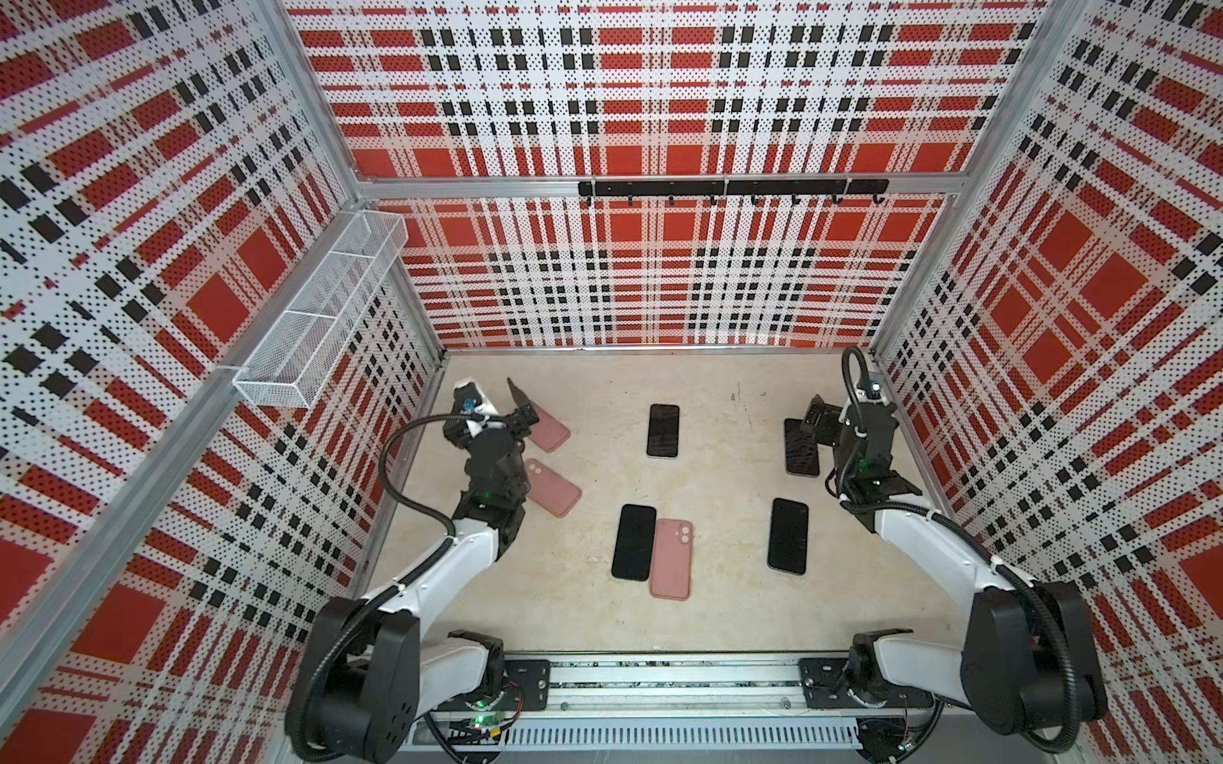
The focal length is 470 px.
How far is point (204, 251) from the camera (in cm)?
61.3
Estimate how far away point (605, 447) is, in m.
1.046
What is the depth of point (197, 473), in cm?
59.8
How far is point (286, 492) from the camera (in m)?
0.749
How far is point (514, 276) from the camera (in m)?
1.109
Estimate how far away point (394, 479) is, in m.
1.046
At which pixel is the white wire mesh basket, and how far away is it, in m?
(299, 354), 0.711 m
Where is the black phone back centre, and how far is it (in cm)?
(663, 421), 106.9 cm
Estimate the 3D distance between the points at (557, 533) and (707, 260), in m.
0.689
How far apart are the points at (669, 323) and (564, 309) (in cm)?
27.9
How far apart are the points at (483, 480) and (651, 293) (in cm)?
70.4
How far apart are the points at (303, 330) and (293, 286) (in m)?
0.074
